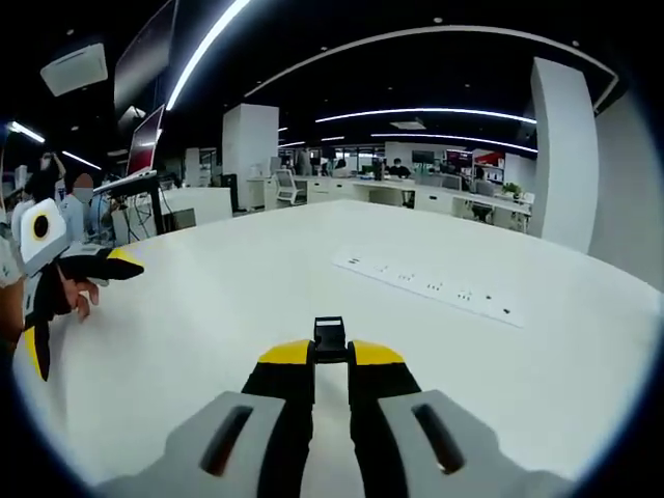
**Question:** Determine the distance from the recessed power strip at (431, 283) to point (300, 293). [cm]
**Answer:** 17

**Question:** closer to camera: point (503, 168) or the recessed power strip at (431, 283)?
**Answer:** recessed power strip at (431, 283)

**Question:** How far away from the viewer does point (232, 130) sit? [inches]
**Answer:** 161

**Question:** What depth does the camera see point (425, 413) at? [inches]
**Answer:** 2

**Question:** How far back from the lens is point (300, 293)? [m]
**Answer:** 0.25

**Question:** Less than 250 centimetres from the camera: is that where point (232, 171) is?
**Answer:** no

